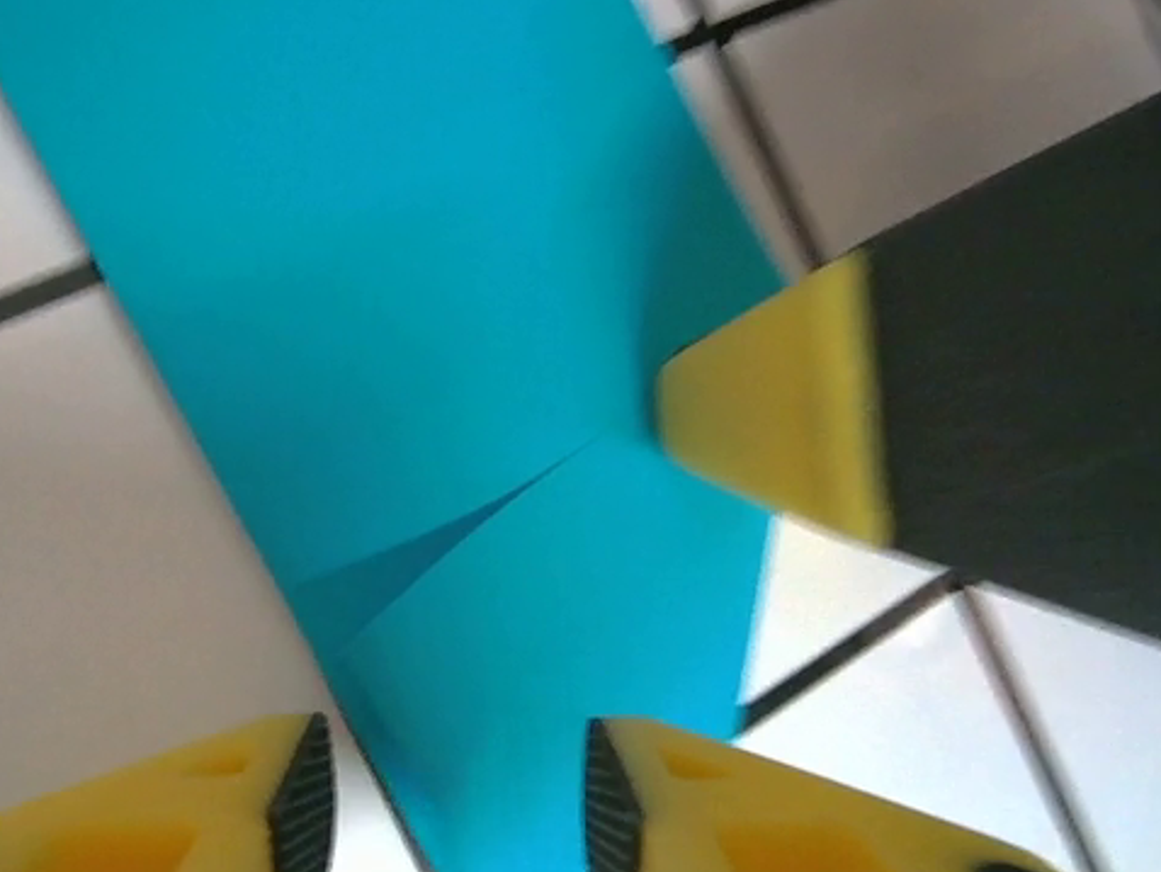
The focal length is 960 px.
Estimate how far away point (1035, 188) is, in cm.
10.2
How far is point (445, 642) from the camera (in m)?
0.135
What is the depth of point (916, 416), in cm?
10.8
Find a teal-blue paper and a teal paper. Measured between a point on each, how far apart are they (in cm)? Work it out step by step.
Teal-blue paper: pixel (348, 110), depth ≈ 13.9 cm
Teal paper: pixel (603, 598), depth ≈ 14.3 cm
Offset in the image plane ≈ 8.1 cm
Depth offset = 14.3 - 13.9 = 0.4 cm
Total distance = √(offset in the image plane² + depth offset²) = √(8.1² + 0.4²) = 8.1 cm
